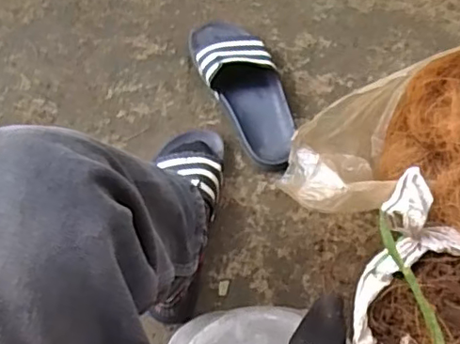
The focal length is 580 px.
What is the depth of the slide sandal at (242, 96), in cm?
83.6
